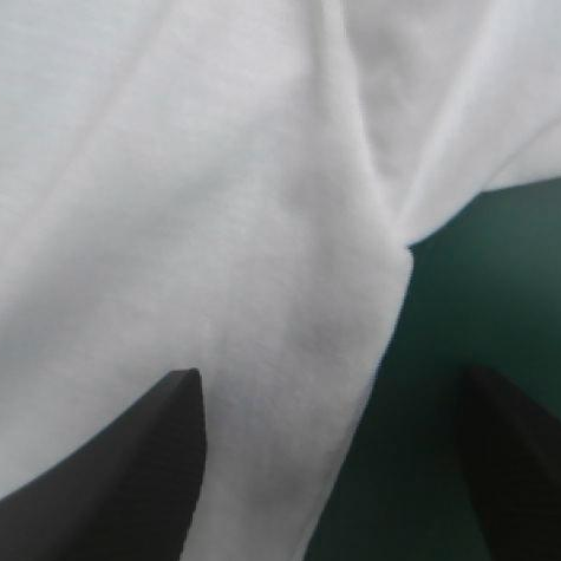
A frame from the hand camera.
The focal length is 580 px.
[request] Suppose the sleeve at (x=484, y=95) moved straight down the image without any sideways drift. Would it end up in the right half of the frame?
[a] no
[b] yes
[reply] b
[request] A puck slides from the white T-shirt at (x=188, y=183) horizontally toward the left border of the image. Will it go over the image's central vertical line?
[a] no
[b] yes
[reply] a
